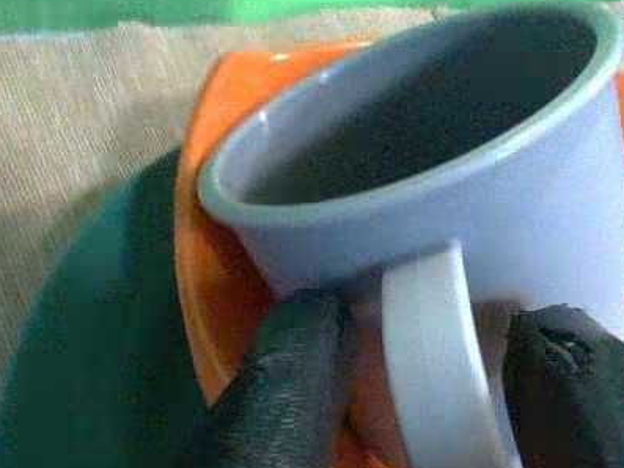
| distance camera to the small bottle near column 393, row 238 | not in the image |
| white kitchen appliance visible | false |
| sensor-to-point at column 572, row 274 distance | 10.6 centimeters |
| the grey mug near column 464, row 201 distance to camera | 9.1 centimeters |
